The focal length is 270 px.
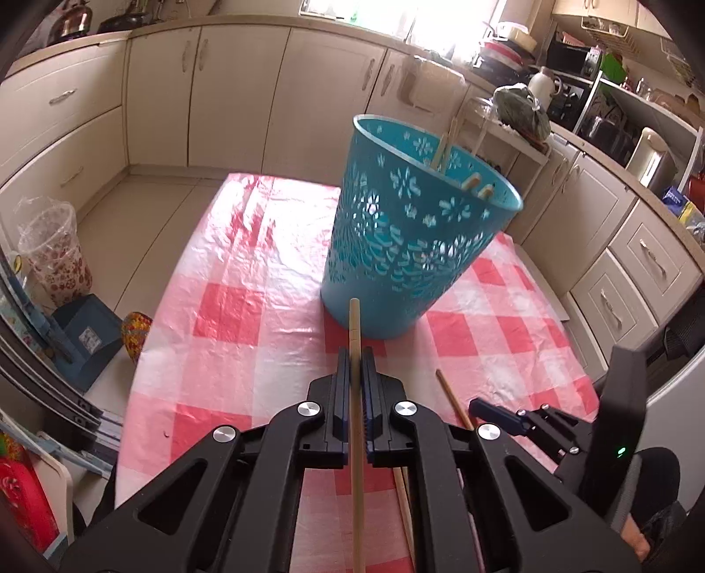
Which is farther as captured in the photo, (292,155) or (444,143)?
(292,155)

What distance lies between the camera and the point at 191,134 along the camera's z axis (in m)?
0.900

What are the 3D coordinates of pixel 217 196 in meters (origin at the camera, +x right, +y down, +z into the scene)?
(-0.169, -0.113, 0.302)

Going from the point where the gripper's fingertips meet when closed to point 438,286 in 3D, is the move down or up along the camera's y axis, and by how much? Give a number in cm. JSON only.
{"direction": "up", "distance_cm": 3.5}

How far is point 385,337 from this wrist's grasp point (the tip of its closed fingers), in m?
0.116

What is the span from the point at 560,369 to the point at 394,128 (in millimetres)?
357

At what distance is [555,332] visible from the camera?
0.326m

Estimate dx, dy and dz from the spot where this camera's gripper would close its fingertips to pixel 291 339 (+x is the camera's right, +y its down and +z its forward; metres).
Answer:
(-0.048, 0.009, 0.086)

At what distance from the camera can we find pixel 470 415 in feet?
0.685

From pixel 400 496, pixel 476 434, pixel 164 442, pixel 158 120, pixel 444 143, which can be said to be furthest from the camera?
pixel 158 120

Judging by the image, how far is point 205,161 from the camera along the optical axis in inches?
40.06

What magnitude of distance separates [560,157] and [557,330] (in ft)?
2.966

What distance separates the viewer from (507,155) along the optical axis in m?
1.023

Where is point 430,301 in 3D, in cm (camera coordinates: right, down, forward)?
(6.3, 1.2, 20.8)

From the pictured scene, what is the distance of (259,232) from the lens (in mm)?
288

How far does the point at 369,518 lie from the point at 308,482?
0.162 ft

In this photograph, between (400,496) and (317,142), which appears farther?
(317,142)

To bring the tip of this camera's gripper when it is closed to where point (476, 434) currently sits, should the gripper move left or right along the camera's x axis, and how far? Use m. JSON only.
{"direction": "right", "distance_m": 0.037}

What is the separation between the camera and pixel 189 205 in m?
0.948

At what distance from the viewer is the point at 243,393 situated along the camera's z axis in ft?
0.566

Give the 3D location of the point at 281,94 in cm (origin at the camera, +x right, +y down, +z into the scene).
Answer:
(-27.1, -75.0, 84.4)

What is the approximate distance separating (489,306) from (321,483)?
291mm

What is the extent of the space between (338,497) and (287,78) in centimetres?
116.6

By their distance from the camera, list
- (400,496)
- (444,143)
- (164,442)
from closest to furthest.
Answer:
(164,442) < (400,496) < (444,143)

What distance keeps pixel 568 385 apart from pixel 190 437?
413 mm

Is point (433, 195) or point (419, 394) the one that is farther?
point (419, 394)

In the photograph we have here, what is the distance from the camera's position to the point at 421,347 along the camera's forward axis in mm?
250
